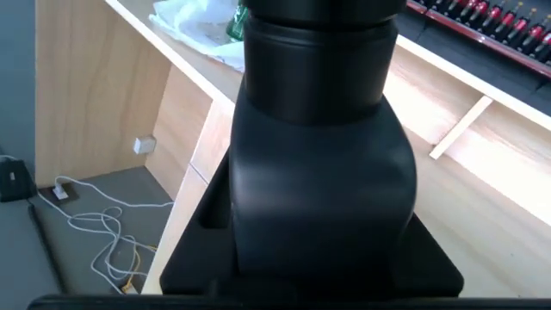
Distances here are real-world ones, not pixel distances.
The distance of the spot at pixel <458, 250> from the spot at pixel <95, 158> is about 1391 mm.
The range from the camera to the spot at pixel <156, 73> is 1194 mm.
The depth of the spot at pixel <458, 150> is 642 mm.
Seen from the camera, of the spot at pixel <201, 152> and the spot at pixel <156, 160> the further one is the spot at pixel <156, 160>.
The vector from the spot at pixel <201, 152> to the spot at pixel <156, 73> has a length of 895 mm.
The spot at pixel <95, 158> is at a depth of 1270 mm.
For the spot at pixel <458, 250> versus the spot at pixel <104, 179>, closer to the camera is the spot at pixel <458, 250>.
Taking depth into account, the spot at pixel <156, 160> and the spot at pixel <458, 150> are 1342 mm apart.
